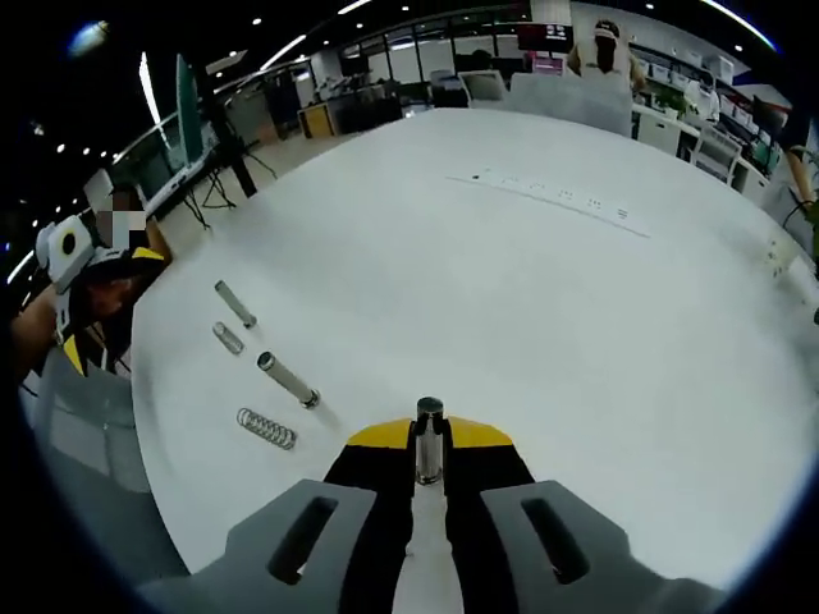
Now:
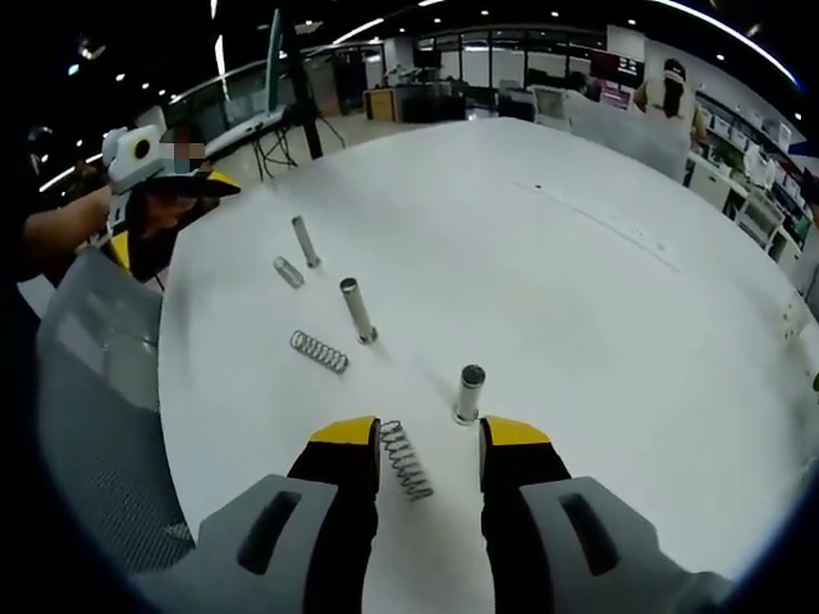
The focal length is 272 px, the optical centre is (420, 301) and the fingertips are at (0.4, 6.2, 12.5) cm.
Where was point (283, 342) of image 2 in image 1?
[233, 420]
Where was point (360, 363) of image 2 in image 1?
[307, 433]
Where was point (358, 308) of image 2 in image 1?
[287, 378]
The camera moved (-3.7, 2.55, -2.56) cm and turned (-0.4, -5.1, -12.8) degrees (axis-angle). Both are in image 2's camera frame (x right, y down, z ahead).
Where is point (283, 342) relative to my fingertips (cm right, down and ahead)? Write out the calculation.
In image 1: (233, 420)
Lens distortion: too large to triangulate
Depth by eye ≈ 21.2 cm
Right of the camera ≈ -11.9 cm
Down from the camera ≈ 3.6 cm
From the fingertips = (right, down, depth) − fingertips = (-11.9, 3.6, 21.2) − (0.4, 6.2, 12.5) = (-12.3, -2.6, 8.7) cm
Between the fingers? no
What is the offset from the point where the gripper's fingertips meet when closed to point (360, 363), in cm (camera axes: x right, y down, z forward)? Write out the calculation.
In image 1: (307, 433)
Lens distortion: too large to triangulate
Depth by eye ≈ 19.5 cm
Right of the camera ≈ -4.5 cm
Down from the camera ≈ 4.7 cm
From the fingertips = (right, down, depth) − fingertips = (-4.5, 4.7, 19.5) − (0.4, 6.2, 12.5) = (-4.9, -1.5, 7.0) cm
Between the fingers? no
